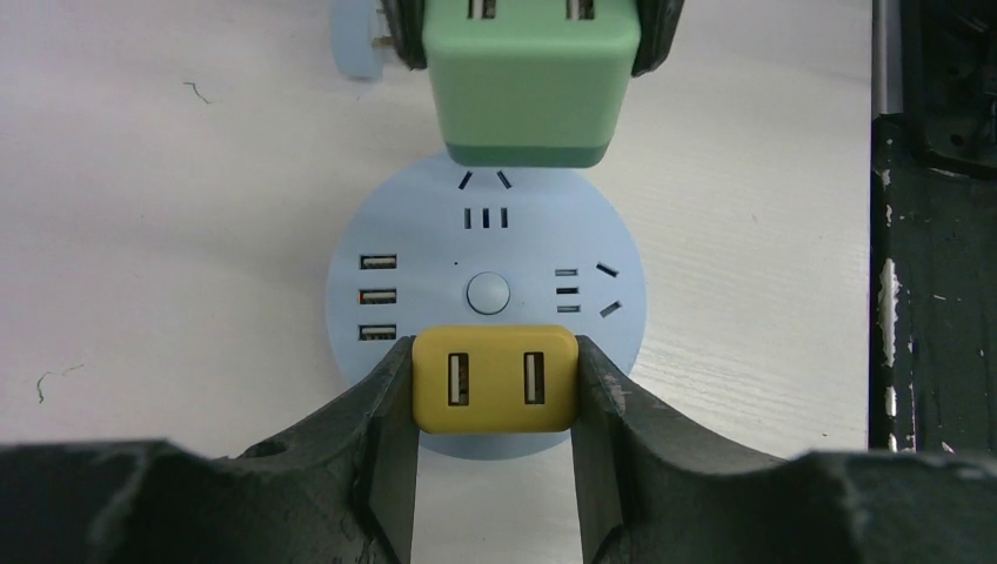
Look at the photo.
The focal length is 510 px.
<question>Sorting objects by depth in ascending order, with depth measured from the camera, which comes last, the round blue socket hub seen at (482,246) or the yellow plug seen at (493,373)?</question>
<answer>the round blue socket hub</answer>
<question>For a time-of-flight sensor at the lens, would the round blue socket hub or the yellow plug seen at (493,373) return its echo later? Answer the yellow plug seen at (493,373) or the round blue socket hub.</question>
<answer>the round blue socket hub</answer>
